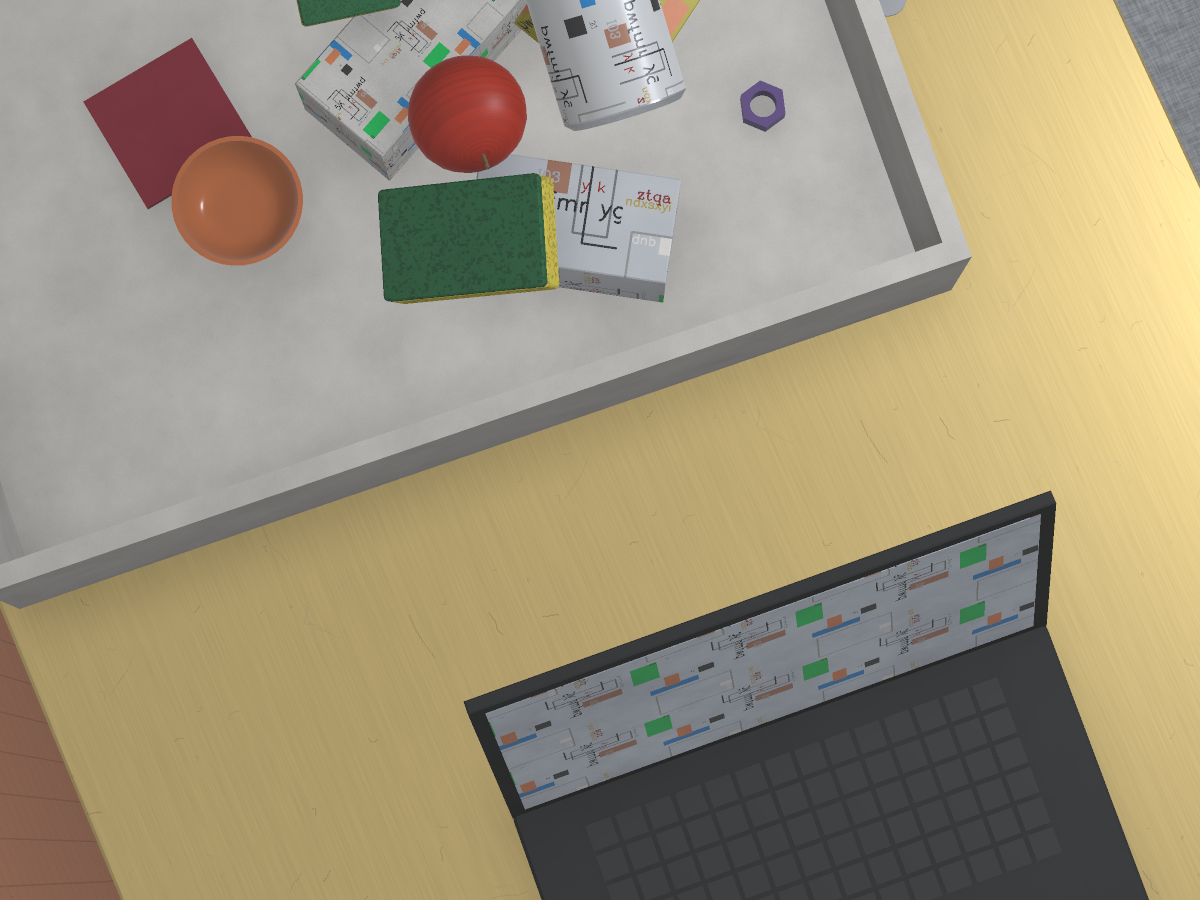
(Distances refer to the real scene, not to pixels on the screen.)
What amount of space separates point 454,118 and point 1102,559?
1.572 ft

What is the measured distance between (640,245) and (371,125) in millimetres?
175

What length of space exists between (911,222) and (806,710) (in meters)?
0.302

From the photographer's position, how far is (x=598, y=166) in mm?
2145

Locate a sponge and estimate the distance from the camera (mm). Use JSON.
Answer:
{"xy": [468, 239], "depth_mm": 2036}

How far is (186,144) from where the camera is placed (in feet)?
7.023

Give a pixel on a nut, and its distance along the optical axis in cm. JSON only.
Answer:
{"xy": [762, 91], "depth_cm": 213.8}

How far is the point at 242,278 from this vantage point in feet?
7.010

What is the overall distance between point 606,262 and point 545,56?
130 mm

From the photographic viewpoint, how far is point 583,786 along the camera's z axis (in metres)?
2.079

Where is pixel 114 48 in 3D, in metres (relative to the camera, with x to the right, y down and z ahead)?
(-0.300, -0.248, 2.153)

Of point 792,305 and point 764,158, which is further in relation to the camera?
point 764,158

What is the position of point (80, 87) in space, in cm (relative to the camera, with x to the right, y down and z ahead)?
(-32.0, -22.3, 215.0)

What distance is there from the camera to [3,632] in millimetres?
2562

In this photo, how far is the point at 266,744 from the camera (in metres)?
2.106

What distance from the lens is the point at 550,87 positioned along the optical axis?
215.0 centimetres

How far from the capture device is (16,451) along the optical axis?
2.124 metres
